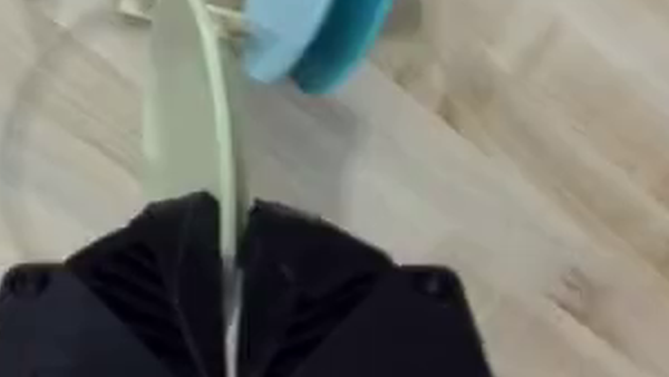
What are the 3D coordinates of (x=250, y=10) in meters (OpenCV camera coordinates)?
(-0.045, -0.096, 0.434)

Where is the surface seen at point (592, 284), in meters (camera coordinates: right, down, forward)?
(0.162, 0.061, 0.551)

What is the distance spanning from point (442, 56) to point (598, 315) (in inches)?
7.96

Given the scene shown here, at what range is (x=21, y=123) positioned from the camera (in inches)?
17.20

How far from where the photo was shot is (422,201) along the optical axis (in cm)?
50.9

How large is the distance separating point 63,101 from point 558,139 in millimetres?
299

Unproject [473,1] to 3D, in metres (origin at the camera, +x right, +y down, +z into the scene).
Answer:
(0.080, -0.110, 0.489)

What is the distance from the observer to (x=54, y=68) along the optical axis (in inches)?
17.14

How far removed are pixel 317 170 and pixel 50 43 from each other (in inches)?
6.72

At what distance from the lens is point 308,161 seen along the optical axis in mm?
485

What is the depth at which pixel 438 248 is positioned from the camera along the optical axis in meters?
0.519

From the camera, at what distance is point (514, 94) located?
50.9 centimetres

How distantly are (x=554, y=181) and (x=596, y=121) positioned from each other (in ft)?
0.147

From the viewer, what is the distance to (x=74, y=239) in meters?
0.459

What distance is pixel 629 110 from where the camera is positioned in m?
0.531

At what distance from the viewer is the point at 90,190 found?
17.92 inches
